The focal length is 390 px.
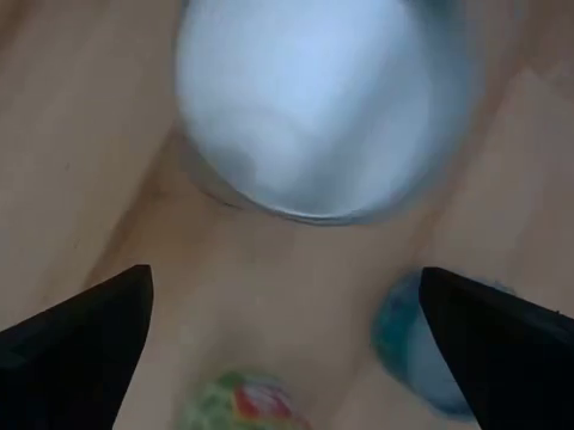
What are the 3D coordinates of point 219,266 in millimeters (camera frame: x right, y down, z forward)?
(-31, 24, 176)

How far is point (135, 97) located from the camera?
0.533 feet

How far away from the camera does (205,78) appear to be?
76 millimetres

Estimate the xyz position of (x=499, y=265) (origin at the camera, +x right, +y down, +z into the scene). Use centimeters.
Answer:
(11.4, 2.8, 21.7)

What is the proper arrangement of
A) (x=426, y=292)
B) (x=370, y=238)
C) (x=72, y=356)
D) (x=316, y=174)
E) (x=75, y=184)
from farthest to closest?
(x=370, y=238), (x=75, y=184), (x=426, y=292), (x=316, y=174), (x=72, y=356)

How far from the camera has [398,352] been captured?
0.178 metres

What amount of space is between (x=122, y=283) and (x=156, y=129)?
0.319ft

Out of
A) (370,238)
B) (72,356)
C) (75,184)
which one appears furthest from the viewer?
(370,238)

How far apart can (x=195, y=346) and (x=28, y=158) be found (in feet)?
0.357

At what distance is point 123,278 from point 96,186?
3.42 inches

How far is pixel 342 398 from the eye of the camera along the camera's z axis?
196mm

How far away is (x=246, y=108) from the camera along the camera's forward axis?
7.9 cm

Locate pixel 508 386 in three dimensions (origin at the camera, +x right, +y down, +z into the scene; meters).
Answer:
(0.043, 0.034, 0.078)

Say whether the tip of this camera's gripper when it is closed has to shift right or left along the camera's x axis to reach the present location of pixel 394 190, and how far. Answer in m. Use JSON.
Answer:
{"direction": "right", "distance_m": 0.022}

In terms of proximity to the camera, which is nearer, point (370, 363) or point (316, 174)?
point (316, 174)

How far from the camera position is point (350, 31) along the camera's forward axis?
0.084 metres

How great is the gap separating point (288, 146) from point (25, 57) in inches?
5.36

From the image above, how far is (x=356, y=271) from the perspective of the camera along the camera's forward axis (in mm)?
194

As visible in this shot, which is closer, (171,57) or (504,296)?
(504,296)

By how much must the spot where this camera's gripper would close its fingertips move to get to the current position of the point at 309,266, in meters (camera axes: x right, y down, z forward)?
(0.008, 0.005, 0.078)

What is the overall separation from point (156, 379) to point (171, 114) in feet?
0.392

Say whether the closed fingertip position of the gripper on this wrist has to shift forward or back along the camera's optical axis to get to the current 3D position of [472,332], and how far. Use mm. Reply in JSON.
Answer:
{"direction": "back", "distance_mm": 22}

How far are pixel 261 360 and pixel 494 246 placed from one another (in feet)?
0.452

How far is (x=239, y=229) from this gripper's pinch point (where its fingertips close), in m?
0.073

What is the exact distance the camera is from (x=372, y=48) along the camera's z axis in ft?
0.281

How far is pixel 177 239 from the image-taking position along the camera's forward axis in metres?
0.170

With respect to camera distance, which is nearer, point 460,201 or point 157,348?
point 157,348
